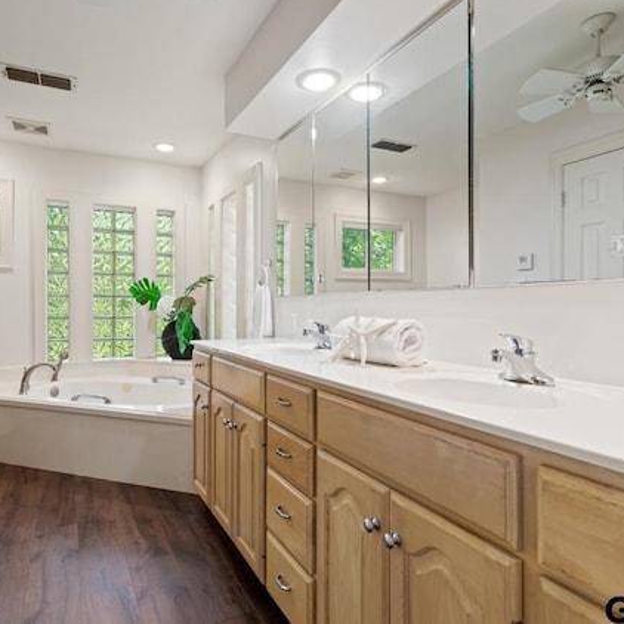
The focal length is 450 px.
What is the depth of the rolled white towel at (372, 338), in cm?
147.4
